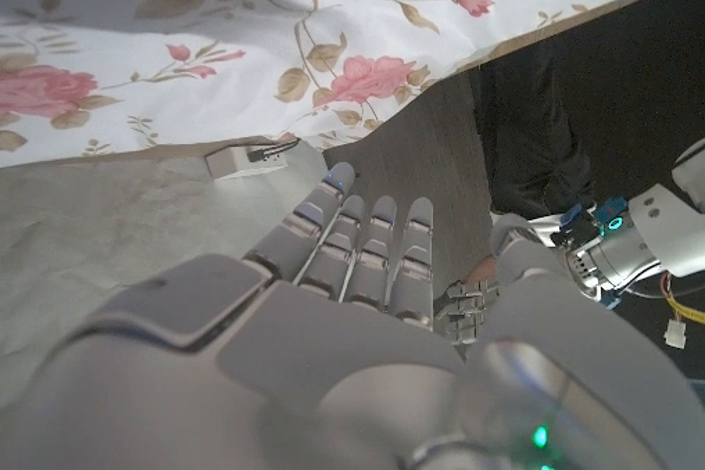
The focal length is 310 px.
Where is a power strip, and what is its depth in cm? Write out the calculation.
Pixel: (231, 164)
Edges: (207, 164), (283, 156)
Apparent size = sqrt((283 - 207)^2 + (164 - 156)^2) = 76 px
Actual size: about 14.3 cm
Distance = focal length * actual size / apparent size = 310 * 14.3 / 76 = 58.3 cm
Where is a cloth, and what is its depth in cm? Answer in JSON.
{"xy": [54, 233], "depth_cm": 36.8}
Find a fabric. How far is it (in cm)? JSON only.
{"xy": [97, 61], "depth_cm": 15.6}
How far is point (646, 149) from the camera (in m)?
0.86
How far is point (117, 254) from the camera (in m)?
0.41
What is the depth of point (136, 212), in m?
0.45
